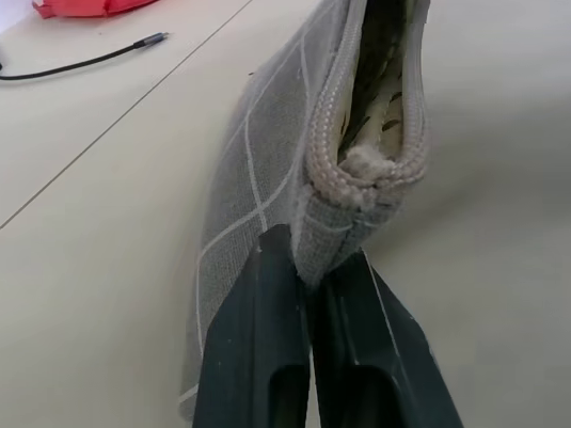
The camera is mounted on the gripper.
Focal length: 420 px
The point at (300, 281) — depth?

7.1 centimeters

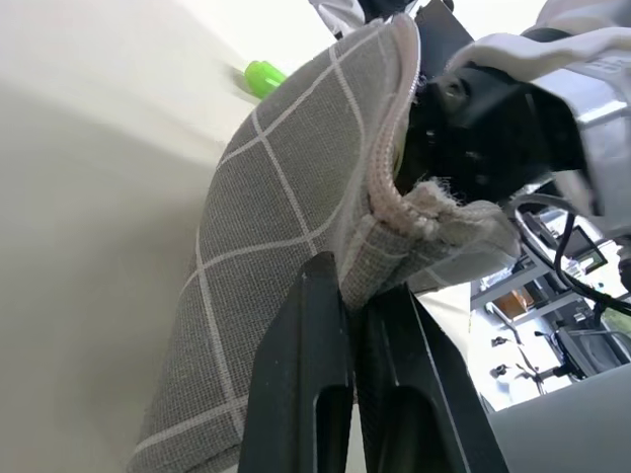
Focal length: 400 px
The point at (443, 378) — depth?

5.9 centimeters

